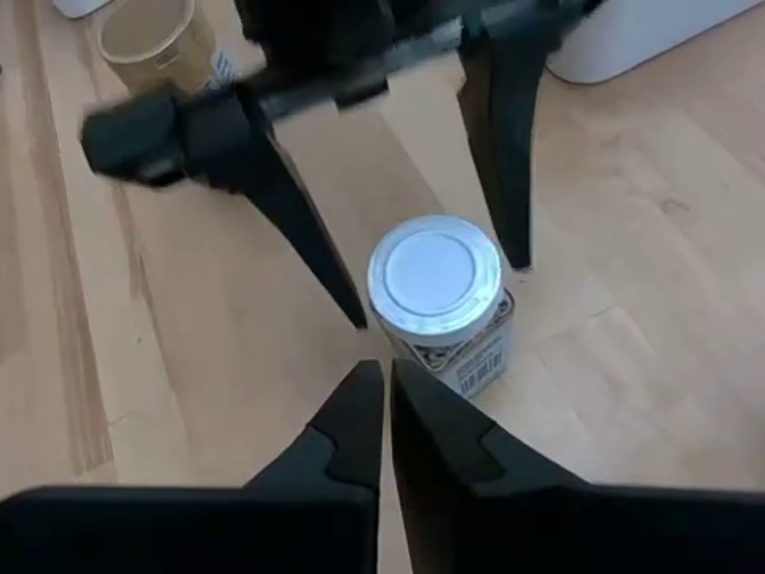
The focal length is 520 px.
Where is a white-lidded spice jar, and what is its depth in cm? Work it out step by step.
Pixel: (443, 303)
Edges: (389, 336), (503, 274)
Span in the image = √((503 − 389)² + (336 − 274)²) = 130 px
True span ≈ 4.2 cm
Distance from the camera = focal length × true span ÷ span in the image = 520 × 4.2 ÷ 130 = 16.8 cm
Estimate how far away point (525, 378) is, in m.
0.249
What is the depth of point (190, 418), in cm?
28.9
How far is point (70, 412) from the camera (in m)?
0.312
